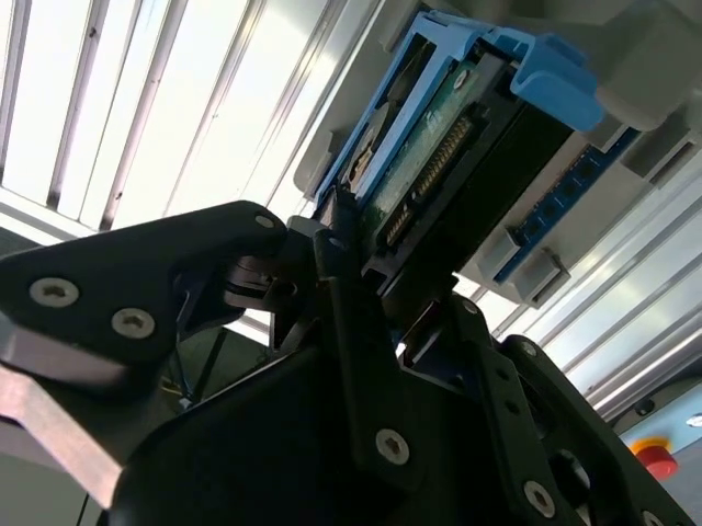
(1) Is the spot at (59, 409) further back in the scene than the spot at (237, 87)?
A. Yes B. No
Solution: B
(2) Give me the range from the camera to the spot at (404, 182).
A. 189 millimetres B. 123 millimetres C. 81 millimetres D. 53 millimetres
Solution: B
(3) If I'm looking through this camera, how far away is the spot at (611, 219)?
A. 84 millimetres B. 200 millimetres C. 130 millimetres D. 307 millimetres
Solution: D
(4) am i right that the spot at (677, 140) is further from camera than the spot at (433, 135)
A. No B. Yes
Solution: B
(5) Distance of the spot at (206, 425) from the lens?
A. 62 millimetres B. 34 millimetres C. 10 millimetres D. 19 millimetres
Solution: A
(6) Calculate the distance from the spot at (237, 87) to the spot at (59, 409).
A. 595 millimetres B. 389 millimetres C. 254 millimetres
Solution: C
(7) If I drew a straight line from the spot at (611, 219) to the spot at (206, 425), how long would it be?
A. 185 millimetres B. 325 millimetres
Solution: B
